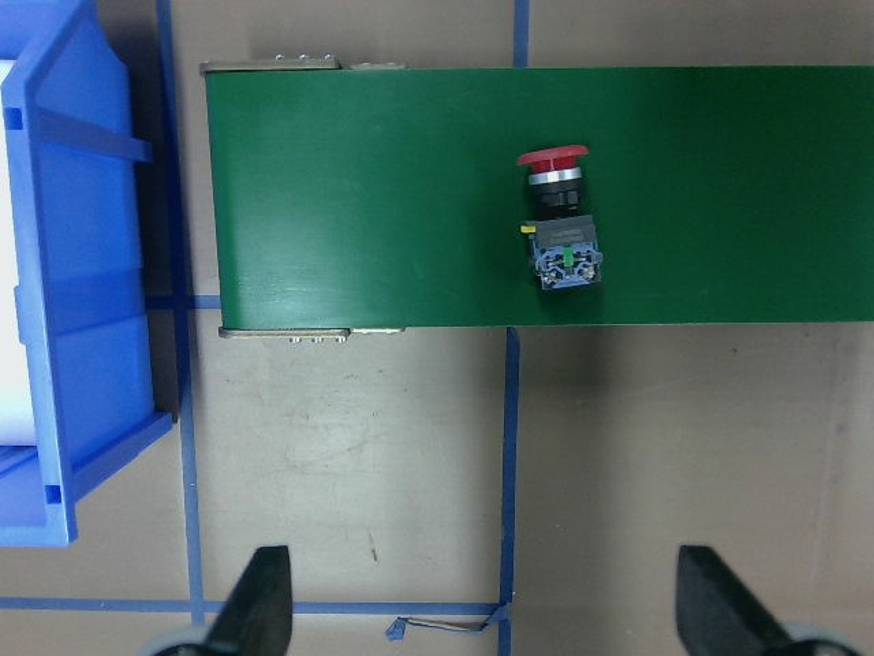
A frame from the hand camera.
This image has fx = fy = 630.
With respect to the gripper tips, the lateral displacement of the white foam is thirty-one centimetres to the left.
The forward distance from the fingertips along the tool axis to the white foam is twenty-seven centimetres.
